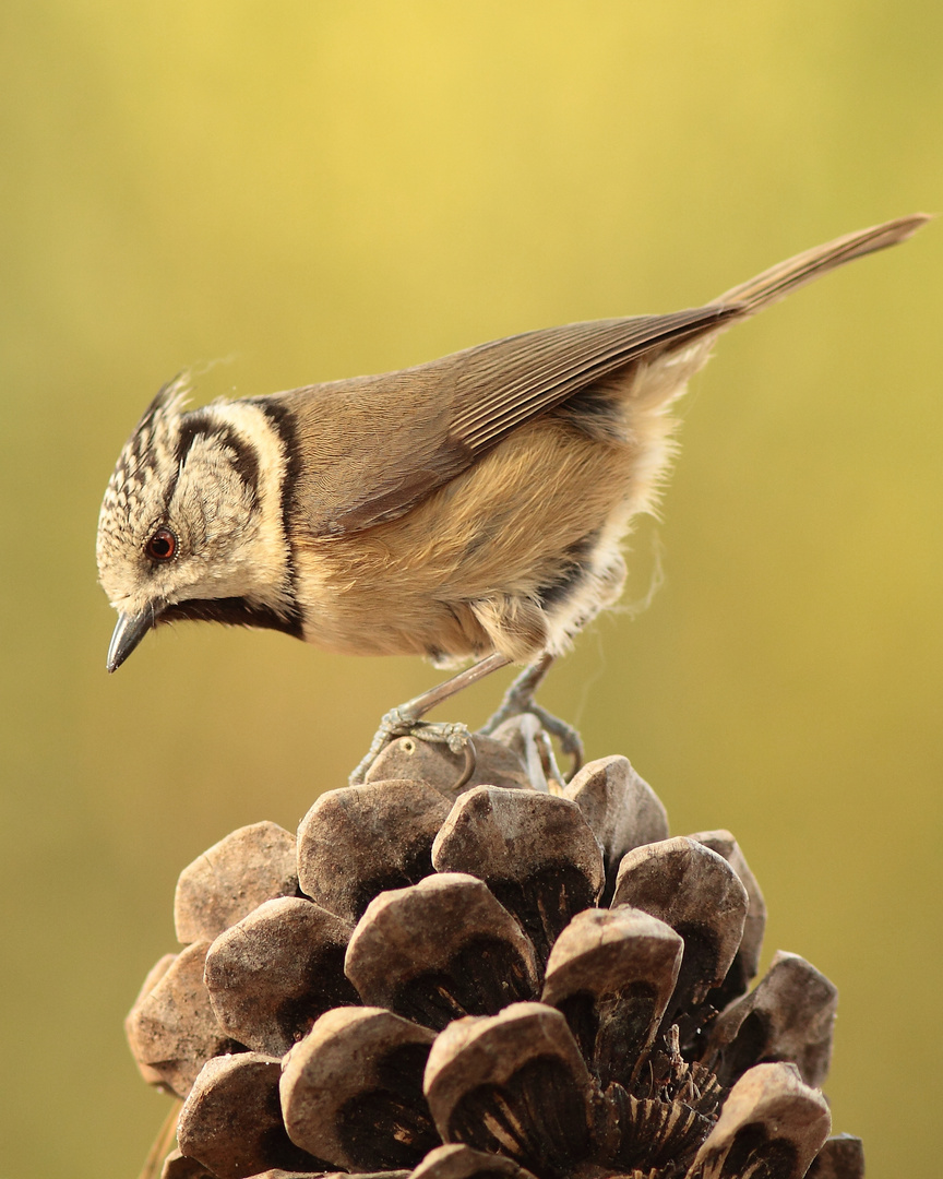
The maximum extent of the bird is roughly 11.0 cm.
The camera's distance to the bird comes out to 19.9 cm.
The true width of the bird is 4.4 cm.
